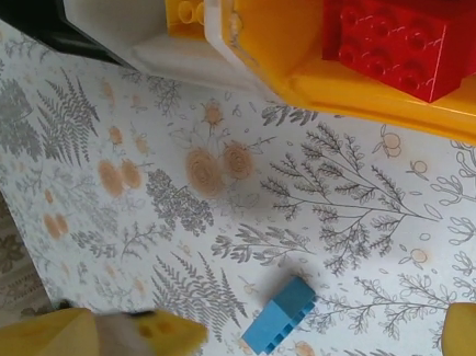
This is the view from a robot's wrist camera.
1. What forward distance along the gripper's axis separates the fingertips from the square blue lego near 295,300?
About 0.160 m.
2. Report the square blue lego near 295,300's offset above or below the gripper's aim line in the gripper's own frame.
Shift 0.141 m down.
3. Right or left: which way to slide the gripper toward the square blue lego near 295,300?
Right, no doubt.
